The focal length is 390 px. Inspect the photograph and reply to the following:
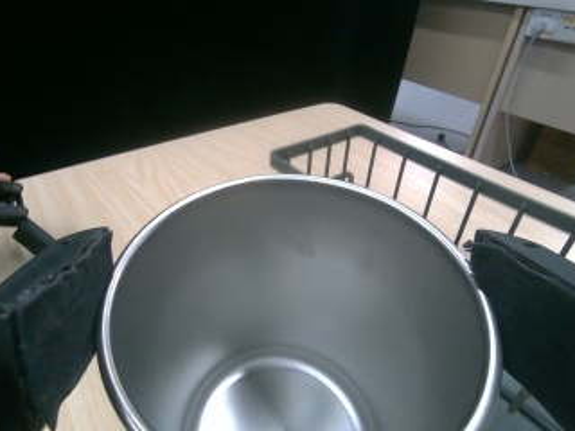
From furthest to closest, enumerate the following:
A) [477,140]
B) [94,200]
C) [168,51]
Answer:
[477,140] → [168,51] → [94,200]

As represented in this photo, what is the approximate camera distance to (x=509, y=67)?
4.793 feet

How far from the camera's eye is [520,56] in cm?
144.8

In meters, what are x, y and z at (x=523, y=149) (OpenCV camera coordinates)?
(1.035, -0.290, 1.818)

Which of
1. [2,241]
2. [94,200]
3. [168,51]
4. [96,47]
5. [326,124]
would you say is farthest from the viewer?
[168,51]

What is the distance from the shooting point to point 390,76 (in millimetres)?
1328

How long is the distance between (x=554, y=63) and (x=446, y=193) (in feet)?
4.24

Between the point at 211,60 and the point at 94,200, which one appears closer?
the point at 94,200

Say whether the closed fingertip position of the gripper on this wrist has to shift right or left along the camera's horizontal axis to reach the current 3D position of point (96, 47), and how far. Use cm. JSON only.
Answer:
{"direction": "left", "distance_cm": 34.5}

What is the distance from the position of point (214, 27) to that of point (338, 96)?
0.50 metres

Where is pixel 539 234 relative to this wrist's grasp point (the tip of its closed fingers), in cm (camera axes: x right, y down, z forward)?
(23.4, 1.1, 27.0)

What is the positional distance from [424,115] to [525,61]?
919 mm

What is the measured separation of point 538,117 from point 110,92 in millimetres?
1457

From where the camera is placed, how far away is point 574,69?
4.456ft

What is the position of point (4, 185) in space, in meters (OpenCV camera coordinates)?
(-0.221, -0.023, 0.284)

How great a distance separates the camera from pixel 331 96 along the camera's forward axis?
119.9 centimetres

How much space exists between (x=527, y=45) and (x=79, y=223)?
1.60m

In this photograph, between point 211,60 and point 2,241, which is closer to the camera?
point 2,241

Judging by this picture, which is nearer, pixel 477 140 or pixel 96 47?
pixel 96 47

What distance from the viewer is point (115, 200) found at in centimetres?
38.5

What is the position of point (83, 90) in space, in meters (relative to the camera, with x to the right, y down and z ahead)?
(-0.382, -0.234, 0.695)

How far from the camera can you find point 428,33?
165.4 centimetres

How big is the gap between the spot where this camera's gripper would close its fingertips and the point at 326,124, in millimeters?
484

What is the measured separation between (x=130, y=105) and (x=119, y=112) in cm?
2.7

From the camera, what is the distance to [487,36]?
1496 millimetres

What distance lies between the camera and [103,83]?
0.71 m
